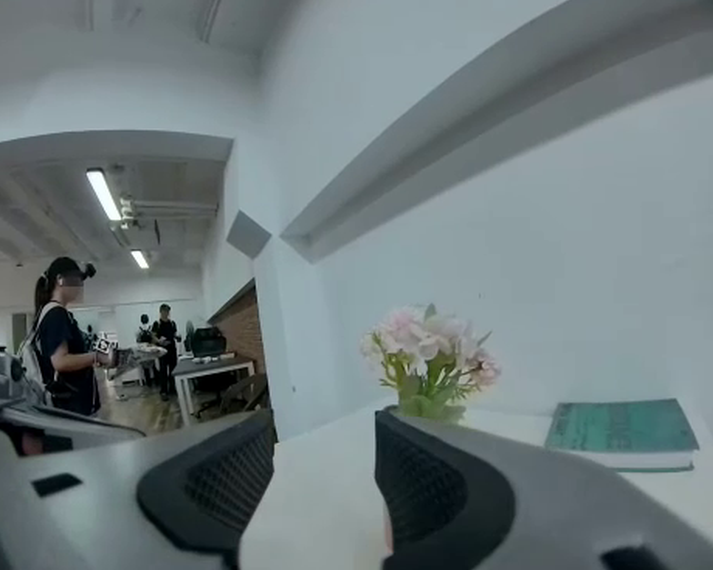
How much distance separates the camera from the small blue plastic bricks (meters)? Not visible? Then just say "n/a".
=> n/a
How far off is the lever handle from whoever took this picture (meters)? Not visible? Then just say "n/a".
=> n/a
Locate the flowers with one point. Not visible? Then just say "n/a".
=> (431,346)
